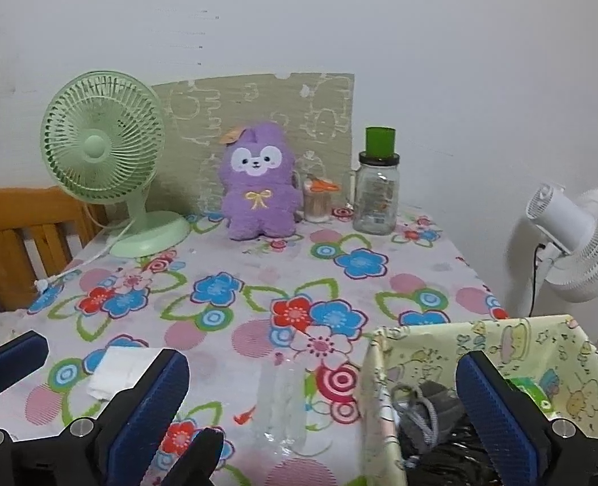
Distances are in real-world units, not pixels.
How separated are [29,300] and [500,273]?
1.34 m

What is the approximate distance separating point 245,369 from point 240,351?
2.8 cm

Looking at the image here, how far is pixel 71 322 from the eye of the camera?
1.359ft

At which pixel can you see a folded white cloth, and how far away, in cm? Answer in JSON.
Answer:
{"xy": [119, 370], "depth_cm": 31.0}

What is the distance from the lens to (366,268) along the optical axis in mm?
521

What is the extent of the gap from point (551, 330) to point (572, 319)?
0.076 feet

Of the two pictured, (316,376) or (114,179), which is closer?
(316,376)

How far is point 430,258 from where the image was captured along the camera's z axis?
0.54 metres

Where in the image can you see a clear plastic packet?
[281, 402]

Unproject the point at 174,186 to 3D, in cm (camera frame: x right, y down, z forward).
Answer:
(-27.0, -12.3, 72.1)

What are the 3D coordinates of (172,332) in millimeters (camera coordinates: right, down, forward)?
(-157, 108, 403)

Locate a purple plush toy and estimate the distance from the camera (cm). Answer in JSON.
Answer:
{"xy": [258, 183], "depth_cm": 60.1}

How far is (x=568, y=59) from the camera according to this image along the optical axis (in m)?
0.58

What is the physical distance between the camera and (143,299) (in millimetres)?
468

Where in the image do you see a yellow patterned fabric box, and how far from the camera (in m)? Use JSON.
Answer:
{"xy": [568, 368], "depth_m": 0.227}

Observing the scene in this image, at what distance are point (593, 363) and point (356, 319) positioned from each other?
277mm

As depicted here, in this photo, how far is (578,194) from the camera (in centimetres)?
74.2

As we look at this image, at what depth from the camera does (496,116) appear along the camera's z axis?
2.175ft

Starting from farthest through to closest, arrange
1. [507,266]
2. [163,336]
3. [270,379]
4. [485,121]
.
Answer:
[507,266] > [485,121] > [163,336] > [270,379]

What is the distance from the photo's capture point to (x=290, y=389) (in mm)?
325

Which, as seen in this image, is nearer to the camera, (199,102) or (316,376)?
(316,376)
